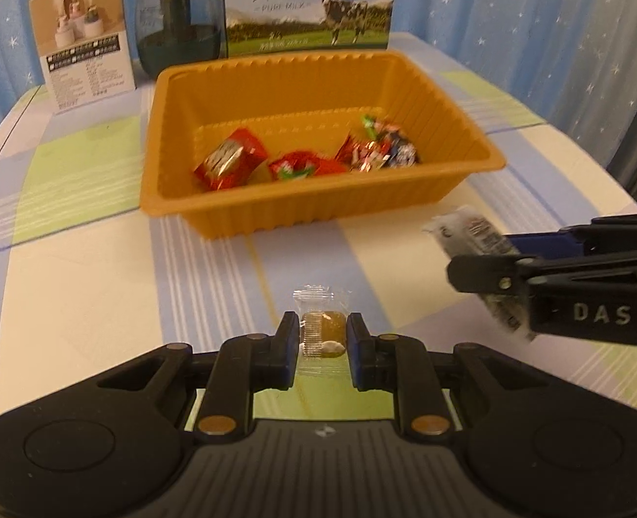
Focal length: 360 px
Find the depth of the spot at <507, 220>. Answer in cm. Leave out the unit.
31

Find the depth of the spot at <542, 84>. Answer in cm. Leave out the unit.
85

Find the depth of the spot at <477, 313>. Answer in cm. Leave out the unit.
24

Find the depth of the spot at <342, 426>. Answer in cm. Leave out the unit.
6

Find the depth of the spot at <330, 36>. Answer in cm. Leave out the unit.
49

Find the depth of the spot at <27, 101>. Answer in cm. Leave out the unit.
43

